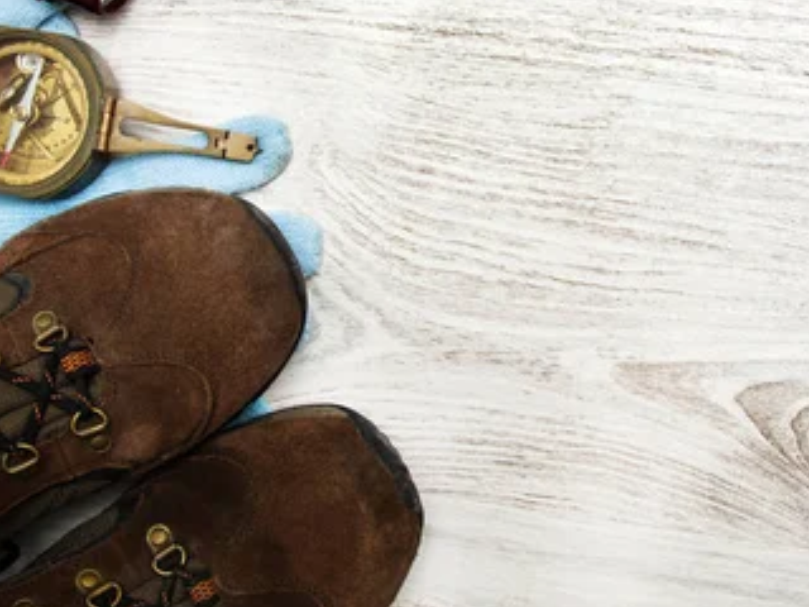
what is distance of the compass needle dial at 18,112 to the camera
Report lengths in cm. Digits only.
51.8
